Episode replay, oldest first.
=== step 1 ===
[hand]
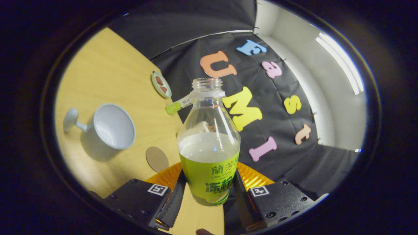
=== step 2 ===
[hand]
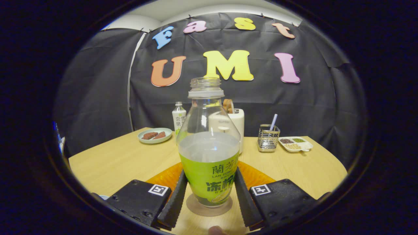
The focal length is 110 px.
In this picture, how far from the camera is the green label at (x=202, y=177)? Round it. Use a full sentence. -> The scene depth at the green label at (x=202, y=177) is 9 cm.
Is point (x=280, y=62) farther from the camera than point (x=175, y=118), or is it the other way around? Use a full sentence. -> As for point (x=280, y=62) and point (x=175, y=118), the farther away is point (x=280, y=62).
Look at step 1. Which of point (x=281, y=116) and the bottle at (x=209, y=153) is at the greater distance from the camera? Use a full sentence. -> From the camera's viewpoint, the farther of point (x=281, y=116) and the bottle at (x=209, y=153) is point (x=281, y=116).
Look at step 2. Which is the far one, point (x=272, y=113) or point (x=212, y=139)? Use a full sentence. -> Of point (x=272, y=113) and point (x=212, y=139), the more remote from the camera is point (x=272, y=113).
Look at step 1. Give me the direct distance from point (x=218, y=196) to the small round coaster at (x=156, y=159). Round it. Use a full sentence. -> The direct distance between point (x=218, y=196) and the small round coaster at (x=156, y=159) works out to 26 cm.
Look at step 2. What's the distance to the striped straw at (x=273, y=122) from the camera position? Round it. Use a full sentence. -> The distance between the camera and the striped straw at (x=273, y=122) comes out to 42 cm.
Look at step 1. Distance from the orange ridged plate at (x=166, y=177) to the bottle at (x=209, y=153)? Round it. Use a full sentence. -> The distance separating the bottle at (x=209, y=153) and the orange ridged plate at (x=166, y=177) is roughly 6 cm.
